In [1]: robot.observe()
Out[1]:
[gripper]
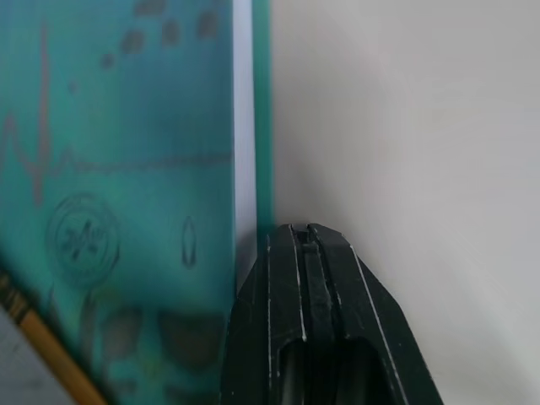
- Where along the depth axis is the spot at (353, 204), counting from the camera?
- 93 mm.
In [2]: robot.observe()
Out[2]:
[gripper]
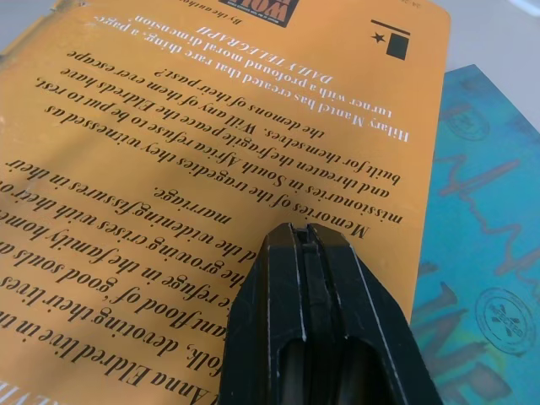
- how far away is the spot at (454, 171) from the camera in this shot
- 162 mm.
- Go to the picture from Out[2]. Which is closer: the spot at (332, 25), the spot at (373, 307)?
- The spot at (373, 307).
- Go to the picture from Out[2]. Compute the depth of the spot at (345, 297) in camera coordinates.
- 64 mm.
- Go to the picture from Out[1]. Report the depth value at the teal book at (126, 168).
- 101 mm.
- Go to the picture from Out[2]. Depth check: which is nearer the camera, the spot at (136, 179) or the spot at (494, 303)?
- The spot at (136, 179).
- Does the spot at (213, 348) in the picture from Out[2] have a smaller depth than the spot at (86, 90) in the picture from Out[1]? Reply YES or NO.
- YES.
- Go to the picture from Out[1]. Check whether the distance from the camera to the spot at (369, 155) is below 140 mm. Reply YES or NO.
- YES.
